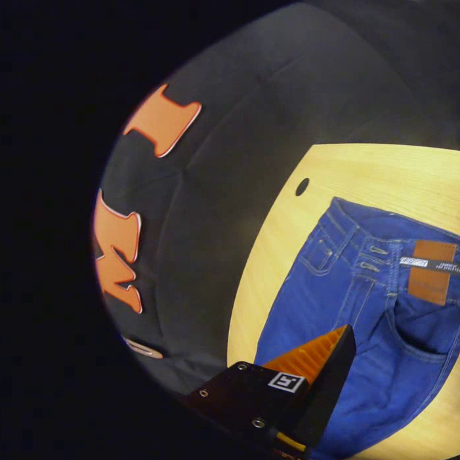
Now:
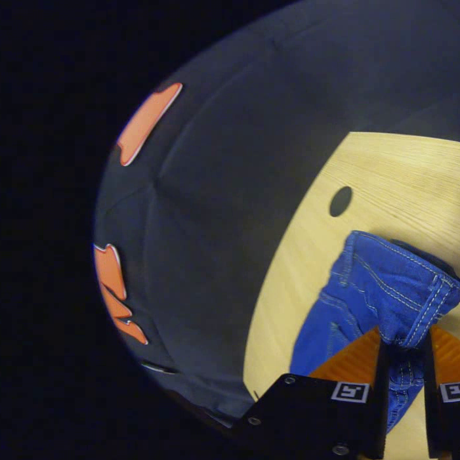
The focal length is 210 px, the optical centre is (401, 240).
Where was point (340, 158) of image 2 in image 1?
[307, 163]
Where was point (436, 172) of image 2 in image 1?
[352, 161]
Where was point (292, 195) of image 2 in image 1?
[274, 187]
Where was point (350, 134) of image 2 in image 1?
[313, 146]
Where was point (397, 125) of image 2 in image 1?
[347, 137]
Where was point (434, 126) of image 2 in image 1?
[373, 136]
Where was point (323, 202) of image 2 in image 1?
[295, 189]
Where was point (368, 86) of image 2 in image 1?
[325, 111]
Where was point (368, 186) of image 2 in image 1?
[320, 175]
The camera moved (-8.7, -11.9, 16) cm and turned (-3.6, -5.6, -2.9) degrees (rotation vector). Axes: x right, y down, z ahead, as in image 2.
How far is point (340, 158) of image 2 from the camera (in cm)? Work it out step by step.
Same point in image 1: (307, 163)
Lens distortion: too large to triangulate
Estimated depth: about 36.2 cm
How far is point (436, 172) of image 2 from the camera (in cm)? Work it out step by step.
Same point in image 1: (352, 161)
Lens distortion: too large to triangulate
Estimated depth: about 21.1 cm
